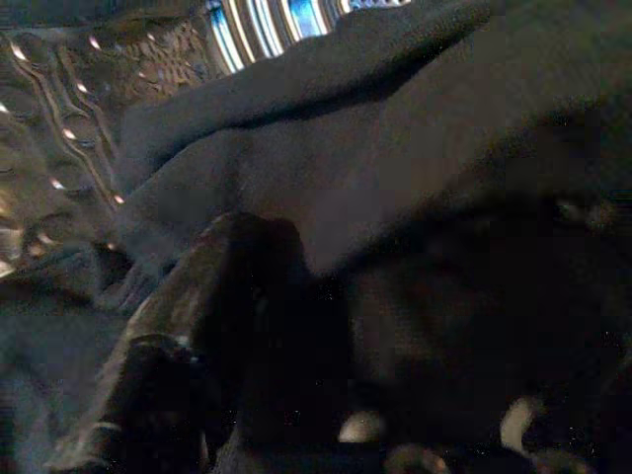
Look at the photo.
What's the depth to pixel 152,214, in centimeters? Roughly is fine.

I'd estimate 10 cm.

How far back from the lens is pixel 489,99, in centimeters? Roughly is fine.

7 cm from the camera.

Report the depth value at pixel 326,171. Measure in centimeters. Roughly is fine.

The depth is 9 cm.

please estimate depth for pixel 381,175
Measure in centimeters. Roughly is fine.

I'd say 8 cm.

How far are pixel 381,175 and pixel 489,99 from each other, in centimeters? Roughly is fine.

~2 cm

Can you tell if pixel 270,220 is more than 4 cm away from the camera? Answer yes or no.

Yes

